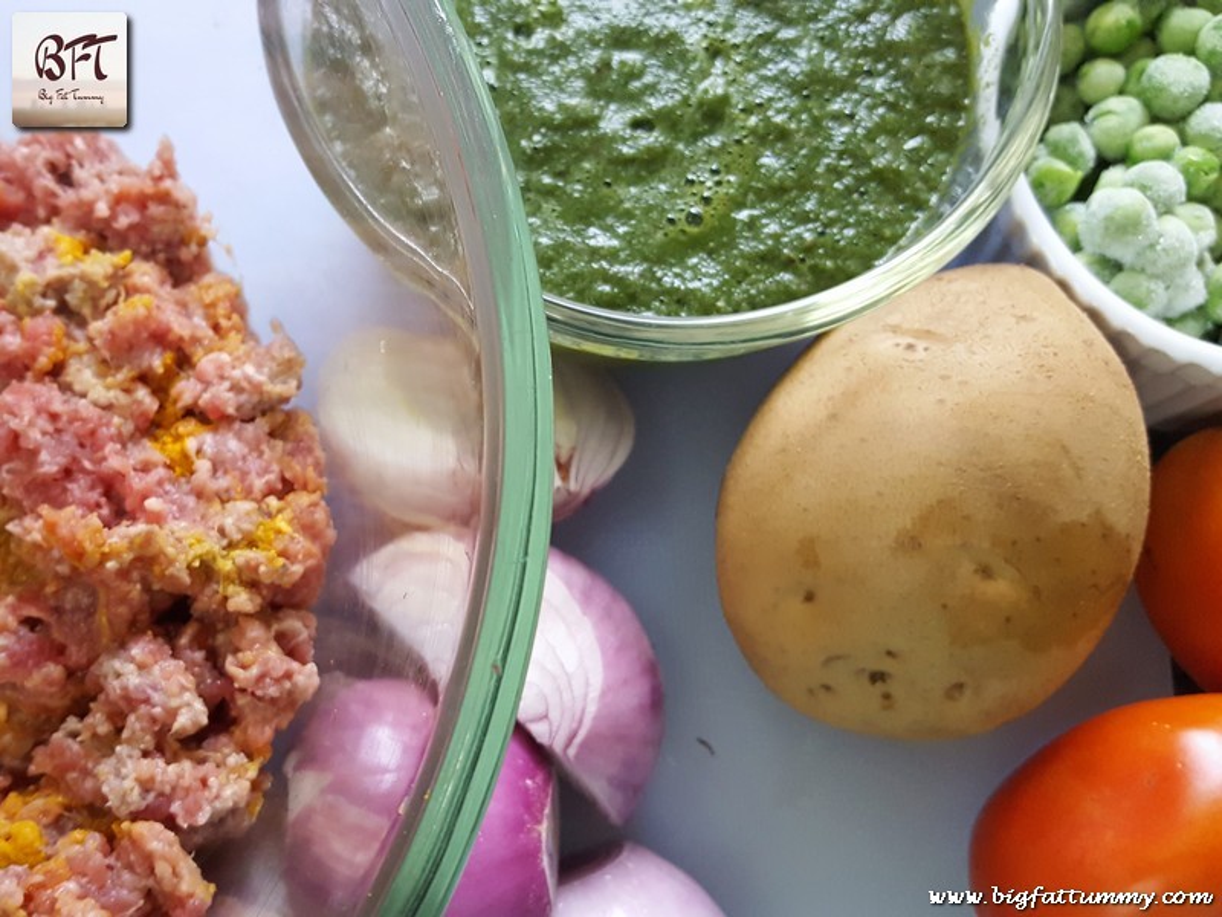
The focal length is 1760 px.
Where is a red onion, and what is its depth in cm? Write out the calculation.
Position in the image: (564, 661)
Edge pixels: (387, 544), (659, 746)
Apparent size = √((659 − 387)² + (746 − 544)²) = 339 px
Actual size ≈ 4.9 cm
Distance from the camera = focal length × actual size / apparent size = 1760 × 4.9 / 339 = 25.4 cm
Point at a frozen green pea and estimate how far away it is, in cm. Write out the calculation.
Position in the image: (1118, 223)
Edge pixels: (1079, 225), (1157, 222)
Apparent size = √((1157 − 1079)² + (225 − 222)²) = 78 px
Actual size ≈ 1.1 cm
Distance from the camera = focal length × actual size / apparent size = 1760 × 1.1 / 78 = 24.8 cm
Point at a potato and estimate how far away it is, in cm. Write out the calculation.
Position in the image: (937, 508)
Edge pixels: (808, 714), (1070, 301)
Apparent size = √((1070 − 808)² + (714 − 301)²) = 489 px
Actual size ≈ 6.7 cm
Distance from the camera = focal length × actual size / apparent size = 1760 × 6.7 / 489 = 24.1 cm
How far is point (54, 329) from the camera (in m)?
0.219
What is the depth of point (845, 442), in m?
0.240
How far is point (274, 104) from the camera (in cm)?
24.7
